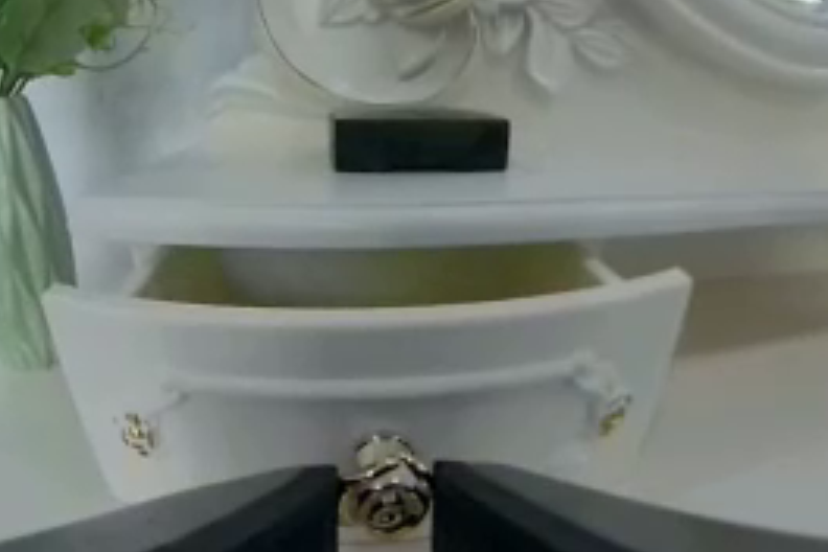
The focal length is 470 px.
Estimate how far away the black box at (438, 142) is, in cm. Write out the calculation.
Real size ≈ 6.3 cm
Edges: (330, 142), (509, 142)
Apparent size = 509 - 330 = 179 px
Distance = focal length × real size / apparent size = 470 × 6.3 / 179 = 16.5 cm
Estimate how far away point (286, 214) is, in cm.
12.4
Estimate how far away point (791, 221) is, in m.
0.143
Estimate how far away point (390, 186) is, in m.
0.145
